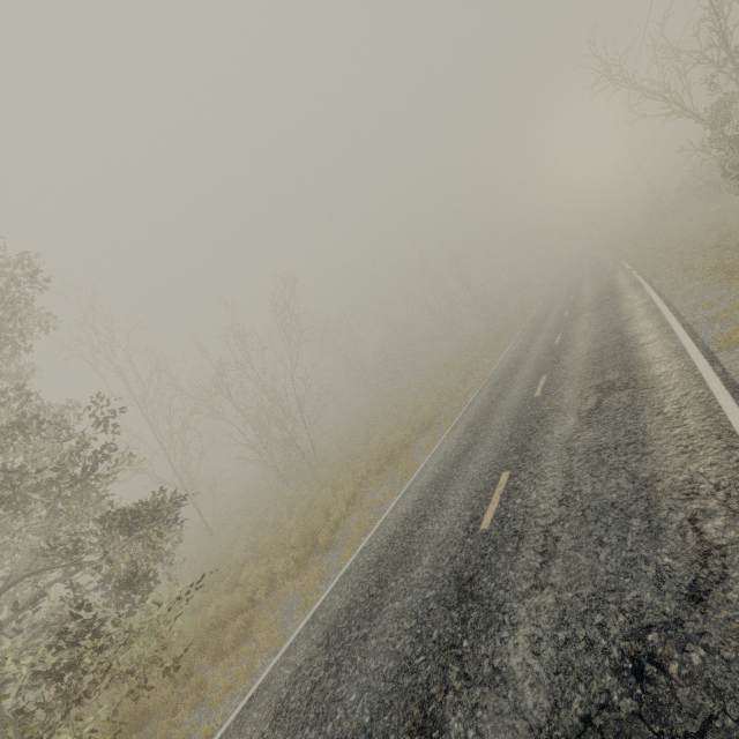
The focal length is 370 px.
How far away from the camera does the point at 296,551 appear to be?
34.4ft

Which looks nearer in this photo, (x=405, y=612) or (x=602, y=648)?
(x=602, y=648)

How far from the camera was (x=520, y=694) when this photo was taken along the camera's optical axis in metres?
3.43

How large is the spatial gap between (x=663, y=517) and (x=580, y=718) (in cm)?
248

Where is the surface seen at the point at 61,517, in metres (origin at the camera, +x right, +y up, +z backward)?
(-6.65, -3.21, -7.99)

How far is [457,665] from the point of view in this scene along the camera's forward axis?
4086 mm

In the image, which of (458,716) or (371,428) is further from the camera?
(371,428)

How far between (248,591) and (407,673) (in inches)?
283

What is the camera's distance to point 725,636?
297 centimetres

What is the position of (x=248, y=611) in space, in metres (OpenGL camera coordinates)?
(-2.92, -5.85, -8.94)

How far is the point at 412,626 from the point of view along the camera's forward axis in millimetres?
5074

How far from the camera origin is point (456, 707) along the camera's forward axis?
12.0 ft

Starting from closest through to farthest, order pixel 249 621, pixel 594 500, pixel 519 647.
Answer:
pixel 519 647 → pixel 594 500 → pixel 249 621

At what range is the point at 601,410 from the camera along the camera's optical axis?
25.3 ft

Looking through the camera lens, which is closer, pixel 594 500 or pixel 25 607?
pixel 594 500

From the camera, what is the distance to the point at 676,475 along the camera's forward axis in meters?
4.88

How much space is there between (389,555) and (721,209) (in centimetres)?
2903

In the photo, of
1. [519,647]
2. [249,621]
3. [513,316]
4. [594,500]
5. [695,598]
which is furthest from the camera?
[513,316]

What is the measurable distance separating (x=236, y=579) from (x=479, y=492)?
8407 mm

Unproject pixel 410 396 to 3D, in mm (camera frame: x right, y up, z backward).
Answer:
(3101, -2053, -27953)
